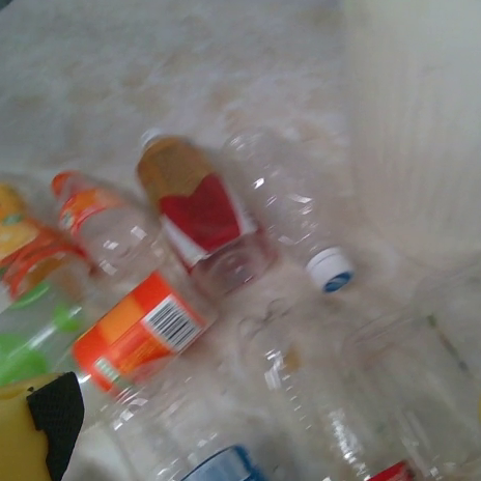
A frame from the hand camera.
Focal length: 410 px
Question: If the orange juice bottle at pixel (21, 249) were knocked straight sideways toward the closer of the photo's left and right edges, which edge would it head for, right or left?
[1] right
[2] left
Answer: [2]

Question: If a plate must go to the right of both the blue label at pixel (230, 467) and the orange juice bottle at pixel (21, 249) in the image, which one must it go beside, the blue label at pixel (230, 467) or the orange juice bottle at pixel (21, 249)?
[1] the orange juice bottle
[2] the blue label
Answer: [2]

